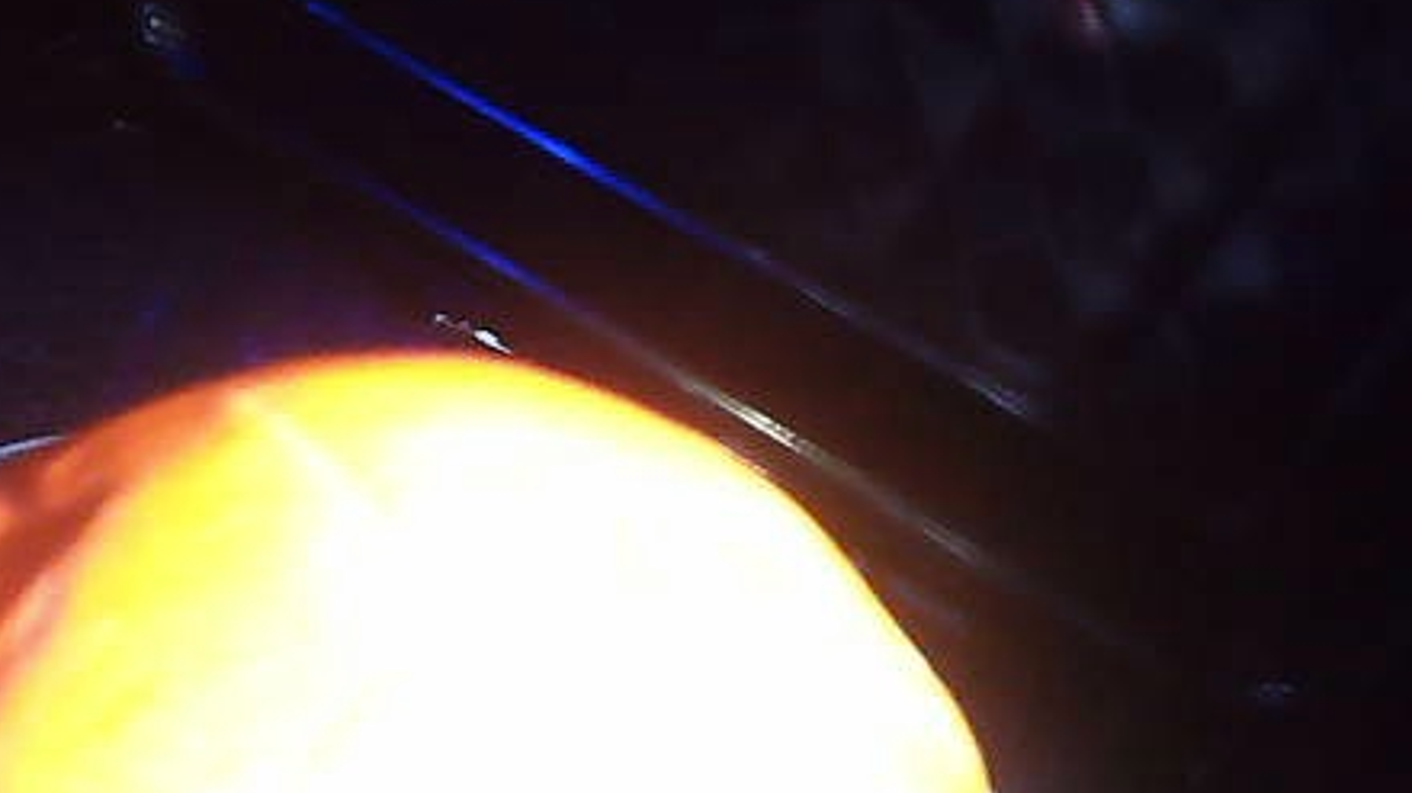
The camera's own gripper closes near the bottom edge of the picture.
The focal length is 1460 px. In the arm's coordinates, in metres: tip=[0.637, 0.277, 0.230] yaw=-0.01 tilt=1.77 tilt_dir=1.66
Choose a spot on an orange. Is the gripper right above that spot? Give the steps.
Orange: pixel (354, 691)
Spot straight below the gripper: (395, 772)
Error right in the image ~ -0.008 m
Error up in the image ~ -0.018 m, ignoring height (the point only appears above the landing spot because of the viewpoint)
Image right, in the arm's axes = (cos(yaw), sin(yaw)) = (cos(-0.01), sin(-0.01)) = (1.000, -0.010)
Image up, in the arm's axes = (-sin(yaw), cos(yaw)) = (0.010, 1.000)
Move = error right * image right + error up * image up = -0.008 * (1.000, -0.010) + (-0.018) * (0.010, 1.000) = (-0.008, -0.018) m
Goal = tip + move = (0.637, 0.277) + (-0.008, -0.018) = (0.629, 0.259) m
Length of the move = sqrt((-0.008)**2 + (-0.018)**2) = 0.01970 m
Lined up (within 0.02 m)? 0.01970 < 0.02, so yes
